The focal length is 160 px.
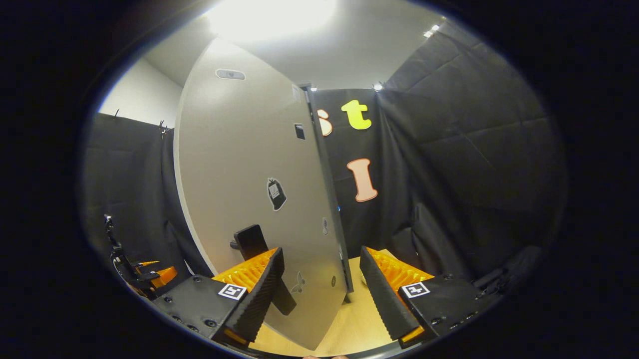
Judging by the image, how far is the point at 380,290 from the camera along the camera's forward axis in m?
0.08

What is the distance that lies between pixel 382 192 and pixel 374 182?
10.3 centimetres

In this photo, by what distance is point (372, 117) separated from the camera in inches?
40.01

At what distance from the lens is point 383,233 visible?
101.0 centimetres

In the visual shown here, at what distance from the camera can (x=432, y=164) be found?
2.279ft

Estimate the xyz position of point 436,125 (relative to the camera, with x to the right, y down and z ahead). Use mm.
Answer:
(561, -320, 575)

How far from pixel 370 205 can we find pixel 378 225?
17.5cm

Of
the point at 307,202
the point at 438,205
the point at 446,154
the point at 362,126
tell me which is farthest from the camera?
the point at 362,126

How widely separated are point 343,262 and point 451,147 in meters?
0.70

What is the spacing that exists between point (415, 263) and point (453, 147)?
91.6 cm

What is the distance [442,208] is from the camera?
0.69 m

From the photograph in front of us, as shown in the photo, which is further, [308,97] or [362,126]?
[362,126]

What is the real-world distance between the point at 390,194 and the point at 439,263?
0.66m

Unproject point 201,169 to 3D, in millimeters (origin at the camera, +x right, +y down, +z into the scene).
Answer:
(-101, -14, 109)

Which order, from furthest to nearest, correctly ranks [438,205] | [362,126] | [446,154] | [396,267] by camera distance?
[362,126] > [438,205] > [446,154] > [396,267]

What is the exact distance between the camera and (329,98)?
37.82 inches

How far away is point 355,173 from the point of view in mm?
966

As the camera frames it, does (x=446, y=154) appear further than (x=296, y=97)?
Yes

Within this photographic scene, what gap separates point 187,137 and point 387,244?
1.21 meters

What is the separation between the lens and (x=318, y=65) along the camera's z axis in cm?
154.3

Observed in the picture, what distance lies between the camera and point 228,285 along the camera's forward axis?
63 mm

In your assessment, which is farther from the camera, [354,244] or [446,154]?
[354,244]

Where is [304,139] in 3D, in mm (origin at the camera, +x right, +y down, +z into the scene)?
(-34, -110, 339)
